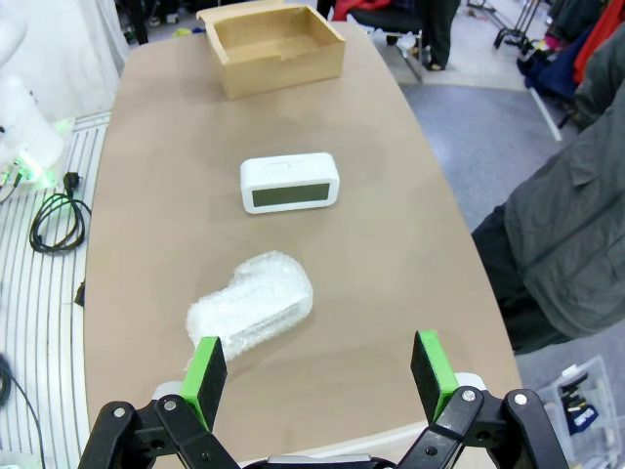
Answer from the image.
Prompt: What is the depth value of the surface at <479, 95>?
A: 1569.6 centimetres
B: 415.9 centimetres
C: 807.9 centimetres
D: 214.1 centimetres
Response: D

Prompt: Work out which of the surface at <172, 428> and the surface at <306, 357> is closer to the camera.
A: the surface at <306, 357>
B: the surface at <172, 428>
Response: B

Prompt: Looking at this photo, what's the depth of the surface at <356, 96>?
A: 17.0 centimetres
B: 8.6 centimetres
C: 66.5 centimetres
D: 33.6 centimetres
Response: C

